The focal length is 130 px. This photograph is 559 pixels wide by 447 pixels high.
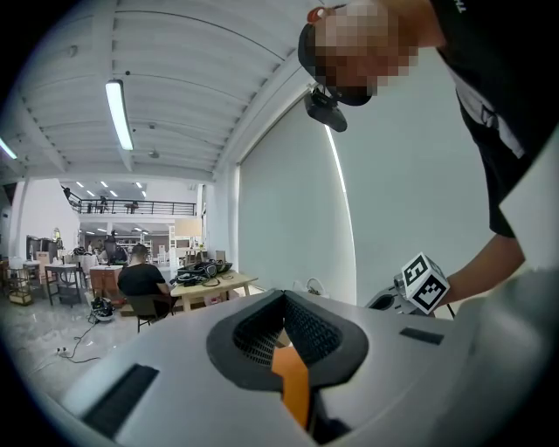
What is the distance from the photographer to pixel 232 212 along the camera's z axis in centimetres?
204.8

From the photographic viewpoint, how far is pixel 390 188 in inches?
23.12

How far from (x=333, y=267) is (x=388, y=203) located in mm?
554

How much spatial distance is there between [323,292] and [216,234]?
7.894ft

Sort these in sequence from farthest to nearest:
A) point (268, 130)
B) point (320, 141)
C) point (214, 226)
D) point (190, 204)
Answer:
point (190, 204) → point (214, 226) → point (268, 130) → point (320, 141)

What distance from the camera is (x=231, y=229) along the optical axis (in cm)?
200.5

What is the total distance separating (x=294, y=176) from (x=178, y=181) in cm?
282.2

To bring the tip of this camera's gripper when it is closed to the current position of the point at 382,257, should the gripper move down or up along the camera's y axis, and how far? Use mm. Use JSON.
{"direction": "down", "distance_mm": 126}

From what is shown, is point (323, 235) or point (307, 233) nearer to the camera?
point (323, 235)

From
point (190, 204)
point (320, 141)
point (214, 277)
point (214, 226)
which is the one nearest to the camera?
point (320, 141)

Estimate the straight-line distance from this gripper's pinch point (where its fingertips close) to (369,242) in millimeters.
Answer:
765

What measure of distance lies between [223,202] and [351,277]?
7.273 feet

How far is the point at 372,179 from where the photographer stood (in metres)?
0.66

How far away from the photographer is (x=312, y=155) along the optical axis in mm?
1009

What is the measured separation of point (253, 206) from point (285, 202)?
2.031ft

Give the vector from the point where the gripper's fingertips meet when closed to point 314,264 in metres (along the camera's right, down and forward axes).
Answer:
(0.250, 0.260, 0.910)

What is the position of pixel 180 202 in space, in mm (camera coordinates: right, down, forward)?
(-4570, -1006, 5047)

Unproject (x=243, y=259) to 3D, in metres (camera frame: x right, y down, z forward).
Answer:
(-0.595, 0.533, 1.951)

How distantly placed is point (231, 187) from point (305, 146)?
1.47 meters

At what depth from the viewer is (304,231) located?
1090mm

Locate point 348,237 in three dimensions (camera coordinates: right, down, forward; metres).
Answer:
(0.435, 0.083, 0.801)

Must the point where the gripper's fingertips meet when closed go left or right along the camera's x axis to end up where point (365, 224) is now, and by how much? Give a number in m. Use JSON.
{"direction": "right", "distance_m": 0.487}

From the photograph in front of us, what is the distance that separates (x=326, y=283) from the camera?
939 millimetres

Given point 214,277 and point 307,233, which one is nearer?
point 307,233

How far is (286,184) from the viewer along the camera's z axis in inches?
49.11

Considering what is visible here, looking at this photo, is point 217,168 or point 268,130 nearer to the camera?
point 268,130

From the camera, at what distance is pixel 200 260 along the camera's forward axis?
300.3 centimetres
